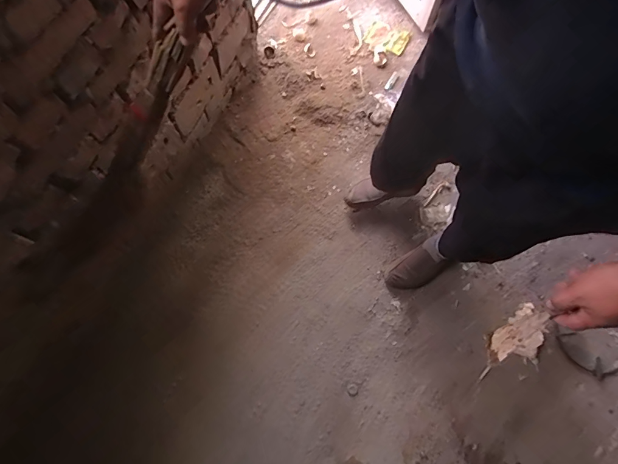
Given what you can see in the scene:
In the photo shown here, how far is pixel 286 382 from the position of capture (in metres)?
1.036

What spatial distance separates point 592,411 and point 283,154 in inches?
45.88

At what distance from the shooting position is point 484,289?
3.753 ft

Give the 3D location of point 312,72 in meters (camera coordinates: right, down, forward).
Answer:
(0.012, -0.563, 1.316)

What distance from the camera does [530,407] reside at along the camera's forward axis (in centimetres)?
103.5

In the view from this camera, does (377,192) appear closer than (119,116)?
No

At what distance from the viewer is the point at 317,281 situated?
112.8cm

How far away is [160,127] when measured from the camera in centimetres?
101.0

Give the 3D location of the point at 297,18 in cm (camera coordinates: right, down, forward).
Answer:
(-4.2, -79.9, 140.1)

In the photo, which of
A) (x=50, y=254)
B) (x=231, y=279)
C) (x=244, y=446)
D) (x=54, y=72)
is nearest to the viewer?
(x=54, y=72)

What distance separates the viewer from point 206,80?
1.103 metres

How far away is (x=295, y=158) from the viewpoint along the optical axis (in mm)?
1245

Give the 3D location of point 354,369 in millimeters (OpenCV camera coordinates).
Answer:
(128, 388, 1053)

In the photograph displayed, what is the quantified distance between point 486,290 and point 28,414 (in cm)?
125.0

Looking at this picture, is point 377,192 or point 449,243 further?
point 377,192

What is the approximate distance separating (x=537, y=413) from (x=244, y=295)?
87.7 centimetres

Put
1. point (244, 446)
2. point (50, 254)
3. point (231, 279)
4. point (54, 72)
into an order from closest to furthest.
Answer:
point (54, 72) → point (50, 254) → point (244, 446) → point (231, 279)

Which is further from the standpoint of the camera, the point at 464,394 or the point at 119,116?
the point at 464,394

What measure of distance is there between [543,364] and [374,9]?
136.7 centimetres

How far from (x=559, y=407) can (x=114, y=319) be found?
1250 millimetres

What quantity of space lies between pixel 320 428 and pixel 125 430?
1.663 ft

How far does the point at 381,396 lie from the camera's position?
1035mm

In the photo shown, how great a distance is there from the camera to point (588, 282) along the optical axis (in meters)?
0.450
